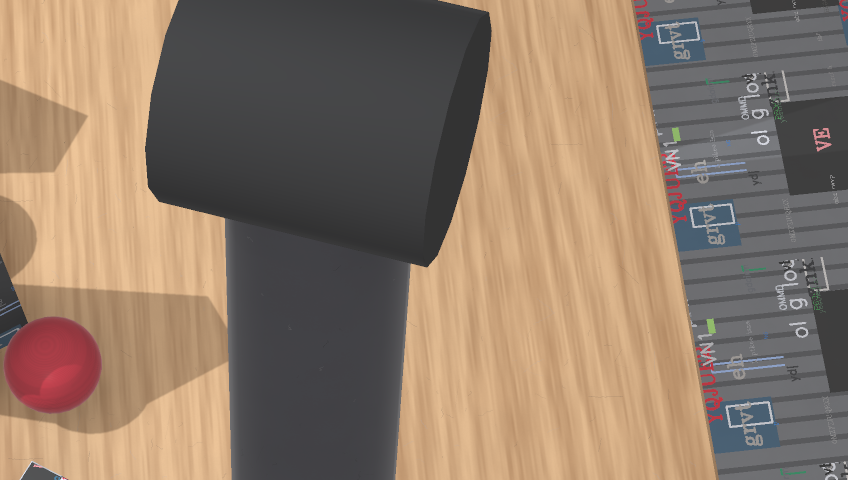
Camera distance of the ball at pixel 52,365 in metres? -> 1.33 m
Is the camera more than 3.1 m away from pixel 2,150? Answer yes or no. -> no
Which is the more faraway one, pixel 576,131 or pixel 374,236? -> pixel 576,131
